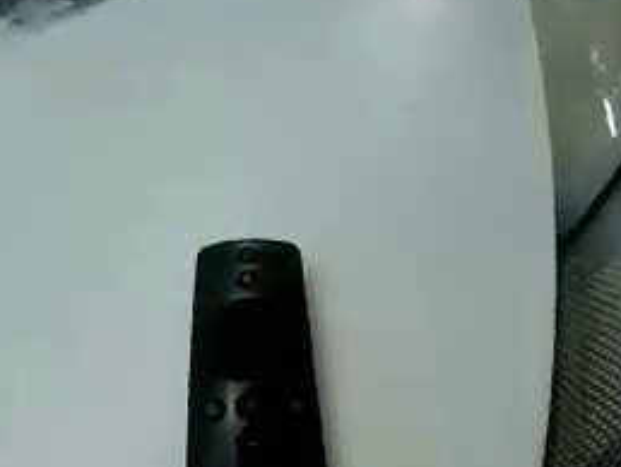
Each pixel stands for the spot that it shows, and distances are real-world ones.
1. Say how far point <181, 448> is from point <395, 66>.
About 28.0 cm.
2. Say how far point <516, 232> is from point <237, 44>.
About 24.4 cm.
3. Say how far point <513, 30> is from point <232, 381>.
About 42.9 cm.
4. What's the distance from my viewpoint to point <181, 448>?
About 13.5 cm.
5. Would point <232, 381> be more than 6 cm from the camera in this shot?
Yep.
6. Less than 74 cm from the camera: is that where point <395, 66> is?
Yep.
